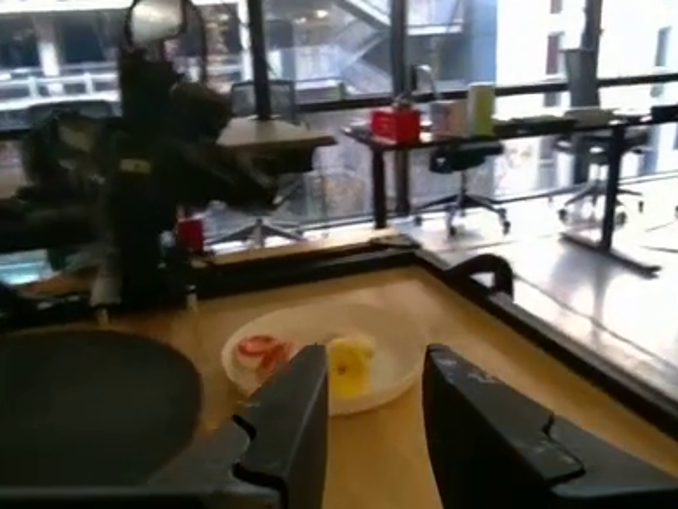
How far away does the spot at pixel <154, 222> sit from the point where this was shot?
Approximately 678 mm
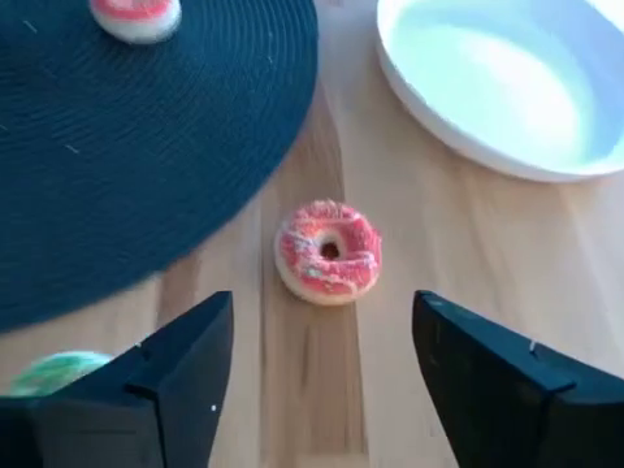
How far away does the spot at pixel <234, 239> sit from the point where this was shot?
Approximately 196 mm
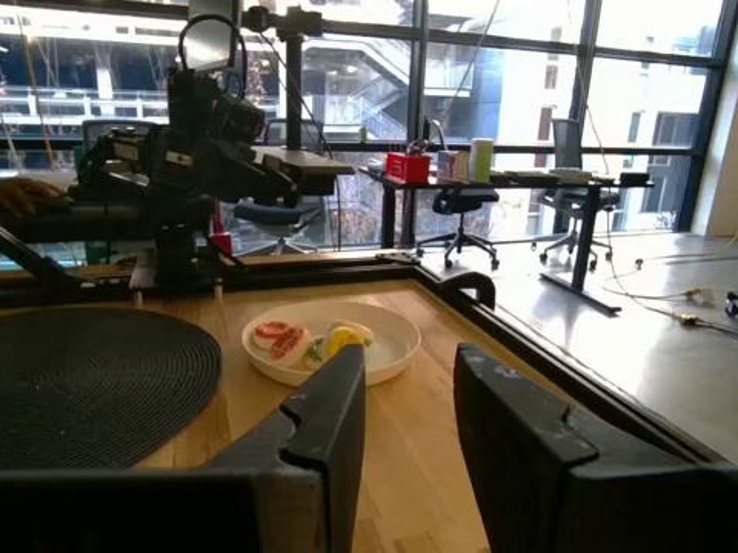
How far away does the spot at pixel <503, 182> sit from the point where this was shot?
Approximately 2493 mm
